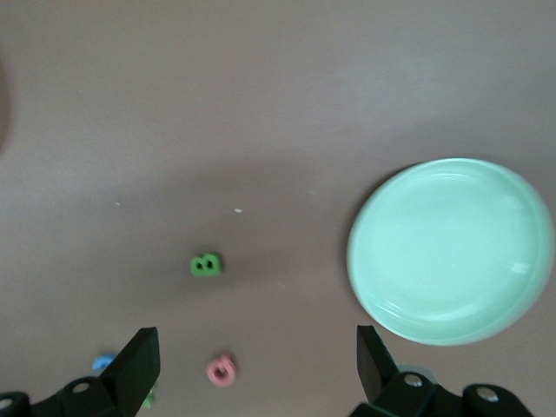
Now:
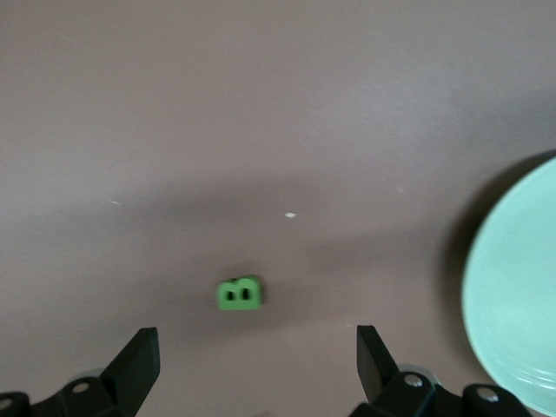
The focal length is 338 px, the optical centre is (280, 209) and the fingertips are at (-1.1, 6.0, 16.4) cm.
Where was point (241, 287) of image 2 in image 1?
[207, 260]
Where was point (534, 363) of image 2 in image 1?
[387, 297]
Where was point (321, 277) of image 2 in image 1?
[263, 253]
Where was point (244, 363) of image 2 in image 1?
[211, 313]
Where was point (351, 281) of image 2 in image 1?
[283, 255]
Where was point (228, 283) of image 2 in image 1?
[198, 257]
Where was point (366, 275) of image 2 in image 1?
[292, 251]
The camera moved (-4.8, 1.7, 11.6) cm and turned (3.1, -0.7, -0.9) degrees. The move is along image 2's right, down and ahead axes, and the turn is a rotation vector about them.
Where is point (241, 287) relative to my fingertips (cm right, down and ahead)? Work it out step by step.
Match in image 1: (207, 260)
Lens distortion: small
Corrected for the turn = (207, 260) rotated by (-3.1, 0.7, 0.9) degrees = (210, 278)
Shift in x = 210 − 241 = -31 px
Pixels from centre = 210 − 280 = -70 px
Depth = (focal length × move right − pixels from centre × move ahead) ÷ shift = (338 × (-4.8) − (-70) × 11.6) ÷ (-31) = (-1622.4 − (-812)) ÷ (-31) = -810.4 ÷ (-31) = 26.1 cm
Right of the camera = (x − centre x) × depth ÷ focal length = (241 − 280) × 26.1 ÷ 338 = -3.0 cm
Down from the camera = (y − centre y) × depth ÷ focal length = (287 − 209) × 26.1 ÷ 338 = 6.0 cm
From the fingertips = (right, down, depth) − fingertips = (-3.0, 6.0, 26.1) − (-1.1, 6.0, 16.4) = (-1.9, 0.0, 9.7) cm
Between the fingers? no
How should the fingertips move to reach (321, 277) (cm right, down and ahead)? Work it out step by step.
Match in image 1: (263, 253)
Lens distortion: small
Corrected for the turn = (263, 253) rotated by (-3.1, 0.7, 0.9) degrees = (266, 271)
Shift in x = 266 − 321 = -55 px
Pixels from centre = 266 − 280 = -14 px
Depth = (focal length × move right − pixels from centre × move ahead) ÷ shift = (338 × (-4.8) − (-14) × 11.6) ÷ (-55) = (-1622.4 − (-162.4)) ÷ (-55) = -1460 ÷ (-55) = 26.5 cm
Right of the camera = (x − centre x) × depth ÷ focal length = (321 − 280) × 26.5 ÷ 338 = 3.2 cm
Down from the camera = (y − centre y) × depth ÷ focal length = (277 − 209) × 26.5 ÷ 338 = 5.3 cm
From the fingertips = (right, down, depth) − fingertips = (3.2, 5.3, 26.5) − (-1.1, 6.0, 16.4) = (4.3, -0.7, 10.1) cm
Between the fingers? no
